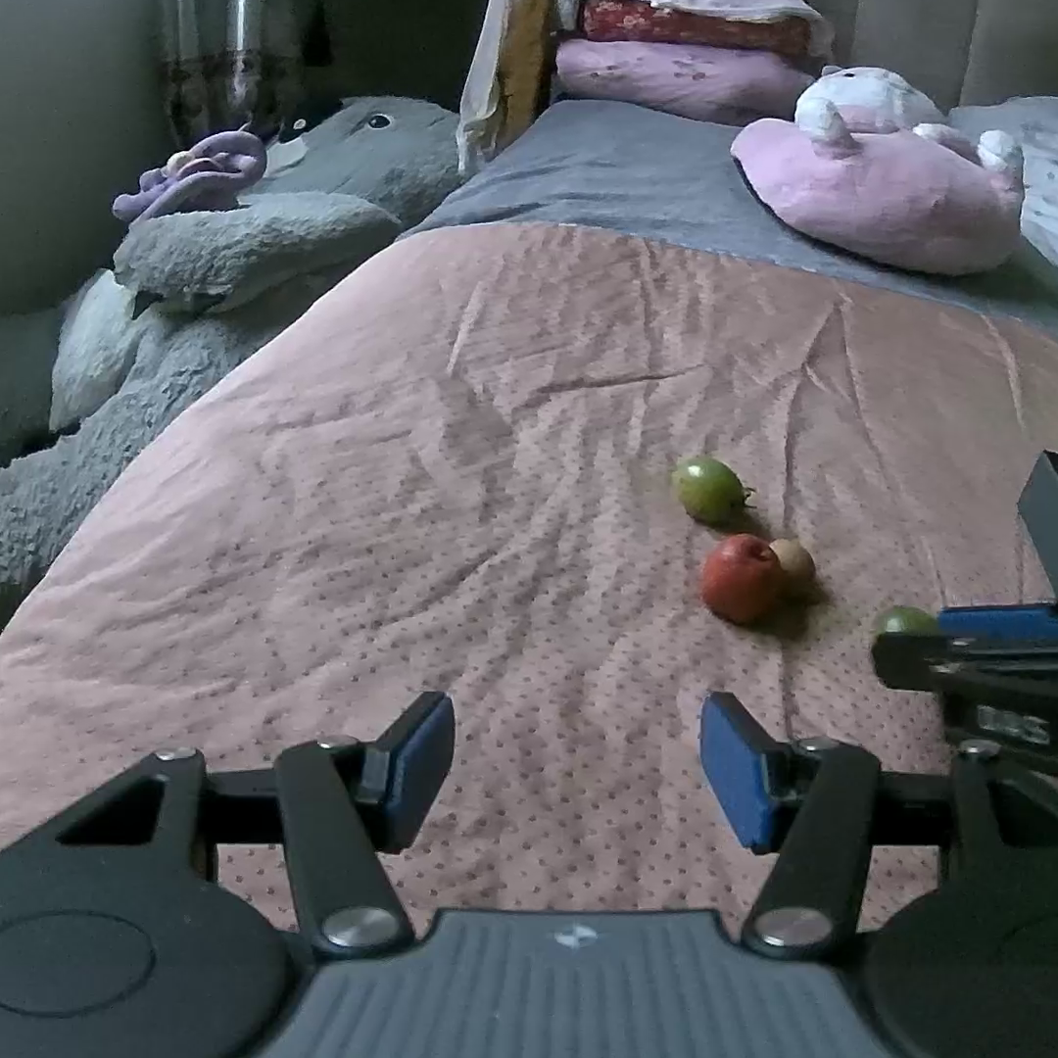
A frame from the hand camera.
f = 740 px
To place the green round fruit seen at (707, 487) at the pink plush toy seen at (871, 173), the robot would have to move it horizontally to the right in the image.
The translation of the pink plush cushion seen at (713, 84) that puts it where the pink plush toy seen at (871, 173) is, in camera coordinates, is 53 millimetres to the right, 428 millimetres down and 466 millimetres back.
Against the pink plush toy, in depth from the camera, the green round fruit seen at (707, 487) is closer.
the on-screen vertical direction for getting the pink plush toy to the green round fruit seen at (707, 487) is down
